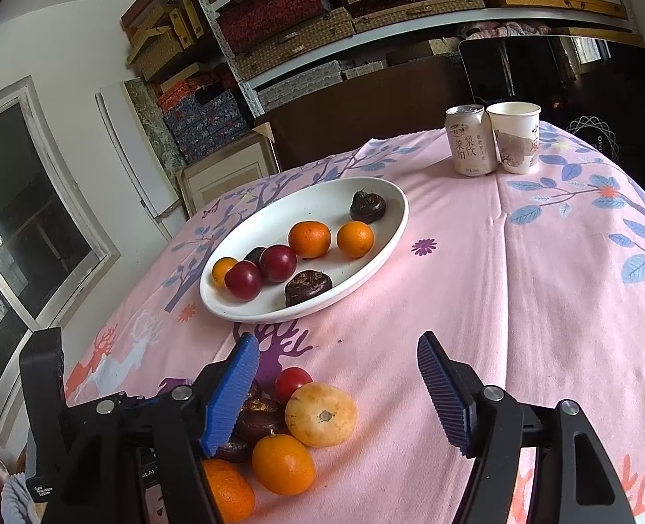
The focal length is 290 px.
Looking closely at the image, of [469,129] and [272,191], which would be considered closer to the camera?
[469,129]

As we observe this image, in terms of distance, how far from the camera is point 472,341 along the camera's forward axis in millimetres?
172

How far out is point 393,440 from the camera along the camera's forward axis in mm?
143

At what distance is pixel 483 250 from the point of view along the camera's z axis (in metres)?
0.23

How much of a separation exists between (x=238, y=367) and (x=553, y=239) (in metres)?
0.26

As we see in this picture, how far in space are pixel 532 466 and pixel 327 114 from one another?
123.5cm

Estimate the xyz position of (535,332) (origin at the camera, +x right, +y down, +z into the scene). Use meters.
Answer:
(0.142, 0.048, 0.148)

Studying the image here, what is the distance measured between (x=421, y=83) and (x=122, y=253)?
1543mm

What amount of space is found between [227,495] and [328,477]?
63mm

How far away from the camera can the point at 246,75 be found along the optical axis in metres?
1.06

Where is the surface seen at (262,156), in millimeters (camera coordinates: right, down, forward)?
(-278, -475, 1220)

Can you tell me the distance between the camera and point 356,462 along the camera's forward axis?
141 millimetres

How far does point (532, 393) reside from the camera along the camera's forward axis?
12.1 centimetres

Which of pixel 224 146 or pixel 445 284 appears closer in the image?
pixel 445 284

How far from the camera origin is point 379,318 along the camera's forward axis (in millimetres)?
226

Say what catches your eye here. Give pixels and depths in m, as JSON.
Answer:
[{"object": "plate", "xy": [290, 211], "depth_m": 0.428}, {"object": "paper cup", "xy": [515, 137], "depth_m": 0.261}, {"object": "drink can", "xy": [469, 139], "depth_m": 0.302}]

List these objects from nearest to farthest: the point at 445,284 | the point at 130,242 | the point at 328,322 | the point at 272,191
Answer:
the point at 445,284
the point at 328,322
the point at 272,191
the point at 130,242

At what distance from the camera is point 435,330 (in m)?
0.19
